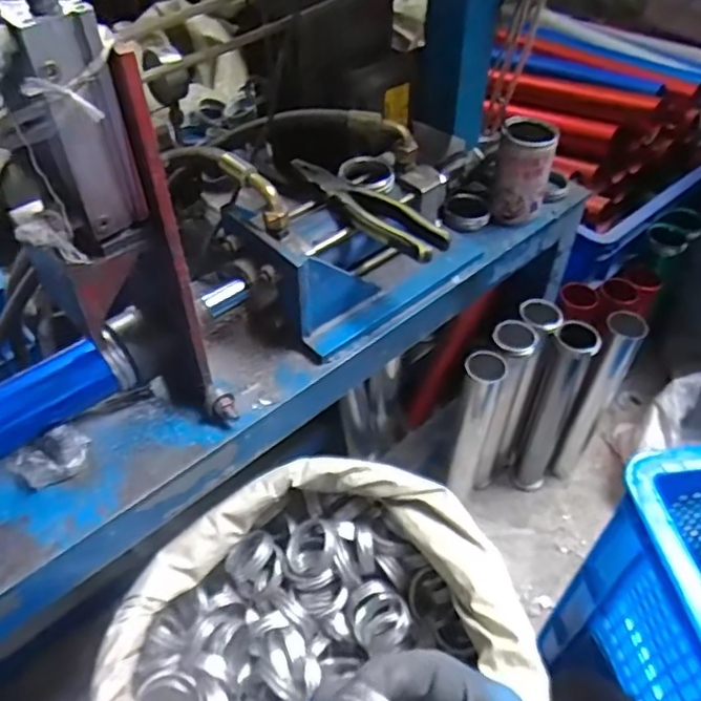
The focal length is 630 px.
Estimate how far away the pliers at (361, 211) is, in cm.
63.3
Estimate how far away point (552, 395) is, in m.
0.940
